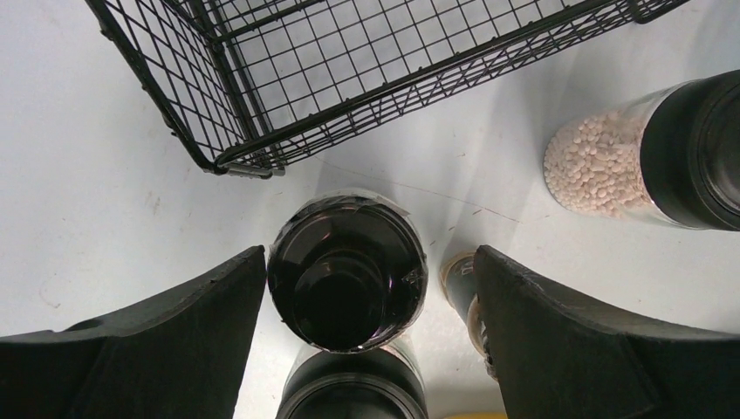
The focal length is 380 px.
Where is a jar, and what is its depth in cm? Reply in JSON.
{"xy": [347, 259], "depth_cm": 10.1}
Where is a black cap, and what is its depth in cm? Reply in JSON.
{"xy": [689, 152], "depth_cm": 13.6}
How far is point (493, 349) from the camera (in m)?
0.126
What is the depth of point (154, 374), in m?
0.074
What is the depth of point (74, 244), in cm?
24.1
